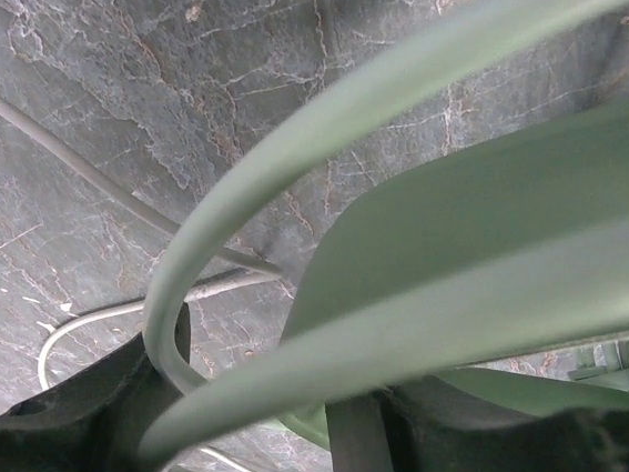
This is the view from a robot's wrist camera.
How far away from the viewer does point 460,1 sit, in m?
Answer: 0.124 meters.
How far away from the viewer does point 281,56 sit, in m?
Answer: 0.135 meters.
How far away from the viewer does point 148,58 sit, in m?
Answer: 0.136 meters.
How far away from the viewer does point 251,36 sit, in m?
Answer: 0.131 meters.
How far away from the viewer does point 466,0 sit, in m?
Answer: 0.123 meters.
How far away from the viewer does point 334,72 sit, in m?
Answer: 0.138 meters.
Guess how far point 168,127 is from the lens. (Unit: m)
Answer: 0.151 meters.
